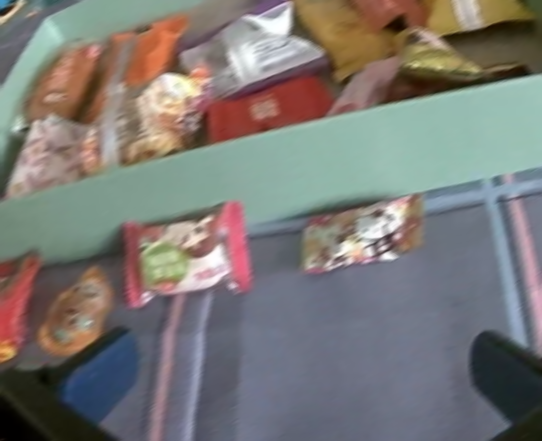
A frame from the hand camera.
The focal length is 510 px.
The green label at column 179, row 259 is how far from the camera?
roughly 246 mm
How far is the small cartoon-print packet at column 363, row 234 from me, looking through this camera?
roughly 227 mm
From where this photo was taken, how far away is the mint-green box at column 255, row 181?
roughly 239 mm
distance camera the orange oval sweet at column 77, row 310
roughly 245 mm
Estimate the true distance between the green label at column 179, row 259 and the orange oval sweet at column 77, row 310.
roughly 60 mm
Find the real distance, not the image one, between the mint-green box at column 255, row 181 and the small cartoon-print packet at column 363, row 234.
roughly 55 mm
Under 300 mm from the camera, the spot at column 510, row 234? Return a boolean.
true
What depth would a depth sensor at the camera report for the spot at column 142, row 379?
roughly 229 mm
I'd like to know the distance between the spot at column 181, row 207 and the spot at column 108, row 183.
roughly 38 mm
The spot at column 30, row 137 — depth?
roughly 318 mm
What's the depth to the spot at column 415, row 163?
roughly 229 mm
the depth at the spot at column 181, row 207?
roughly 252 mm
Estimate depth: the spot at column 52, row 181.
roughly 296 mm
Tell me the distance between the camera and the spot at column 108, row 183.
roughly 239 mm
